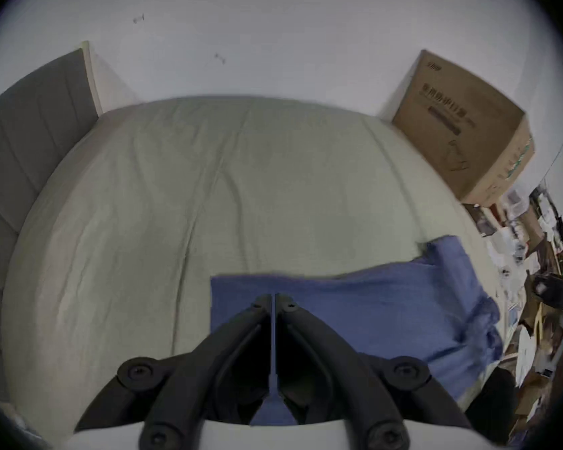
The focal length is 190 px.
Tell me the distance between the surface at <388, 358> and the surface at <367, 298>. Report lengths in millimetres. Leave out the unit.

108

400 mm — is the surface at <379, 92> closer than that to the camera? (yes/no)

no

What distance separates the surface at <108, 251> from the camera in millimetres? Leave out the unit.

227

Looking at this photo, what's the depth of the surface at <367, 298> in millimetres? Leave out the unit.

271

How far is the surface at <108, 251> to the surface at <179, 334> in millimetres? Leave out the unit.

185

